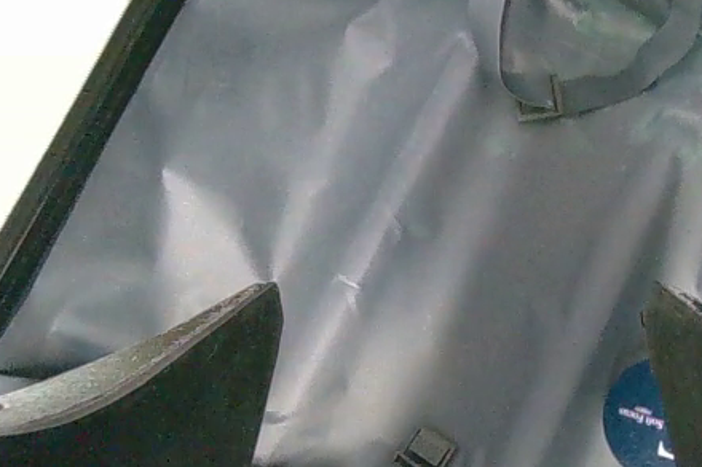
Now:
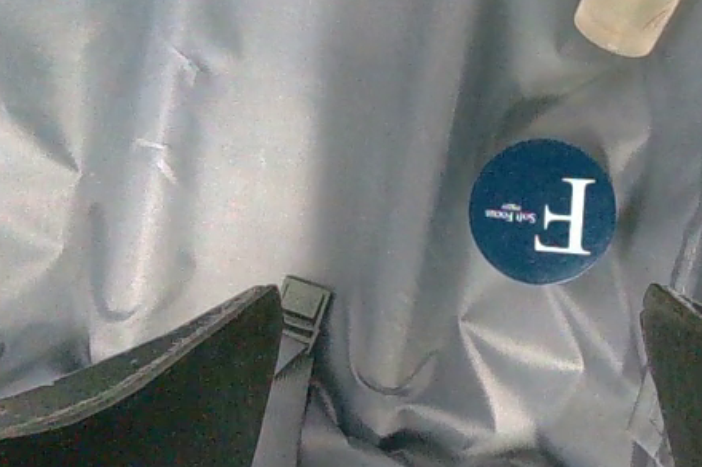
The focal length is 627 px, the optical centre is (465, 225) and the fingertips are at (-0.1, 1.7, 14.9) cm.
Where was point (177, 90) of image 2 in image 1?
[383, 245]
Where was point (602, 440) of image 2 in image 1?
out of view
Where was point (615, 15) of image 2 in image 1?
out of view
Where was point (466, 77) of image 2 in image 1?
[621, 293]
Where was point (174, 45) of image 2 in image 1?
[392, 210]
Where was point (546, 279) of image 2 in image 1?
out of view
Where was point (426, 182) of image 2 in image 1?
[570, 371]
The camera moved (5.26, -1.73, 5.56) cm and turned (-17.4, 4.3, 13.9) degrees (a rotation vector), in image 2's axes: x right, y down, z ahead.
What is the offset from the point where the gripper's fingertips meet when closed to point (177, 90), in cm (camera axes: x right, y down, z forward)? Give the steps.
Same point in image 1: (383, 245)
Lens distortion: small
With the camera's turn undone = (383, 245) rotated by (17.4, -4.3, -13.9) degrees = (315, 78)
Disparity in x = 315 - 177 = 138 px
Pixels from centre = 315 - 465 = -150 px
Depth = (focal length × move right - pixels from centre × move ahead) / disparity = (627 × 5.26 - (-150) × 5.56) / 138 = (3298.02 - (-834)) / 138 = 4132.02 / 138 = 29.9 cm
Right of the camera ≈ -13.9 cm
Down from the camera ≈ -6.5 cm
From the fingertips = (right, down, depth) - fingertips = (-13.9, -6.5, 29.9) - (-0.1, 1.7, 14.9) = (-13.8, -8.2, 15.0) cm
Would closing now pinch that exact spot? no
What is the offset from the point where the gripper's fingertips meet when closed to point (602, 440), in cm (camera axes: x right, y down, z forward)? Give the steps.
Same point in image 1: out of view, so can't triangulate
Estimated depth ≈ 28.7 cm
Right of the camera = (x - centre x) × depth / focal length = (602 - 465) × 28.7 / 627 = 6.3 cm
Down from the camera = (y - centre y) × depth / focal length = (440 - 225) × 28.7 / 627 = 9.8 cm
From the fingertips = (right, down, depth) - fingertips = (6.3, 9.8, 28.7) - (-0.1, 1.7, 14.9) = (6.4, 8.1, 13.8) cm
Would closing now pinch that exact spot? no
